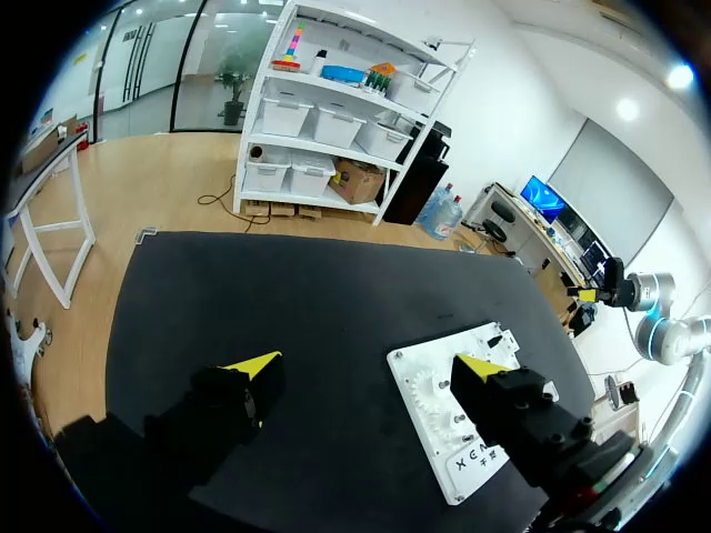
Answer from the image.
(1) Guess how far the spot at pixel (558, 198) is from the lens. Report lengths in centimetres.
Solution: 208.0cm
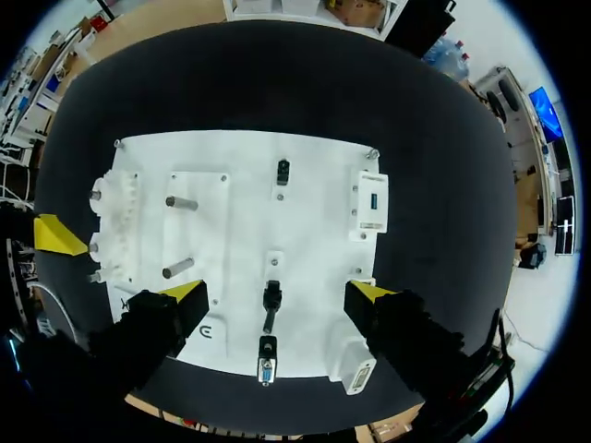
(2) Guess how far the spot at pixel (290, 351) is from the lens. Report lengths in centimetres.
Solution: 16.3cm
